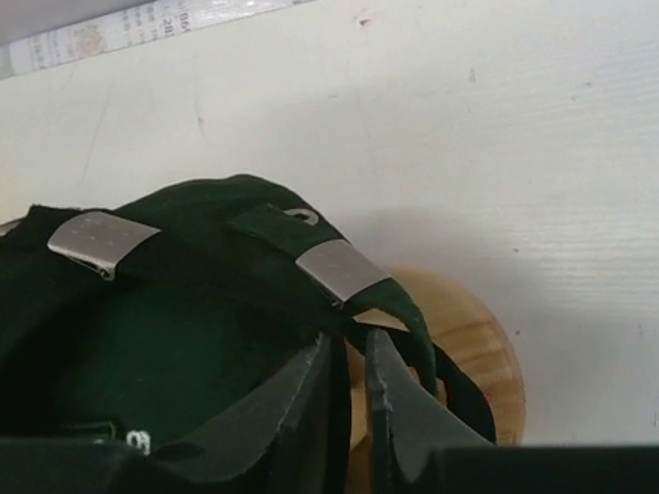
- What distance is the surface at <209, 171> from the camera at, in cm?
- Roughly 42.3 cm
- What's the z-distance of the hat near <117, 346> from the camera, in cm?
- Roughly 16.6 cm
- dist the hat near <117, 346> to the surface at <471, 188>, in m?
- Roughly 0.227 m
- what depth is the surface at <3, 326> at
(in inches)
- Roughly 6.2 in
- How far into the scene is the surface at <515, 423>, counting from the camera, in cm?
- Roughly 29.7 cm
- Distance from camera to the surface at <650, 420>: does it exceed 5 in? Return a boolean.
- True
